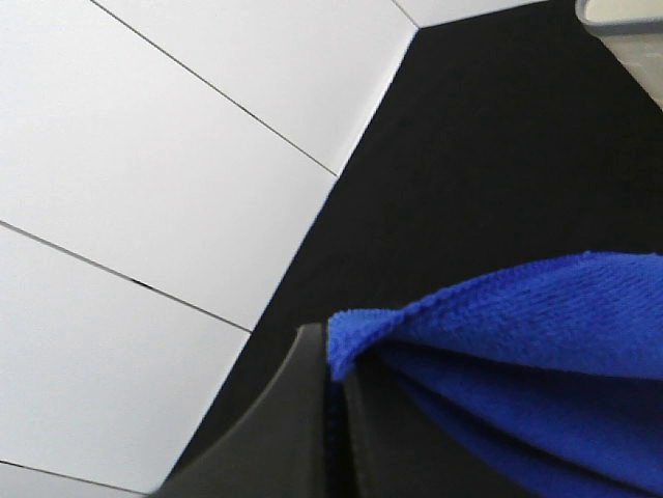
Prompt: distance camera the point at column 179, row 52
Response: 728 mm

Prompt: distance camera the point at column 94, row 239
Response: 708 mm

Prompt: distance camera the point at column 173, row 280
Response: 767 mm

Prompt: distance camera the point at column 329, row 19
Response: 830 mm

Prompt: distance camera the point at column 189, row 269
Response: 776 mm

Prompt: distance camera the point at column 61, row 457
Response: 726 mm

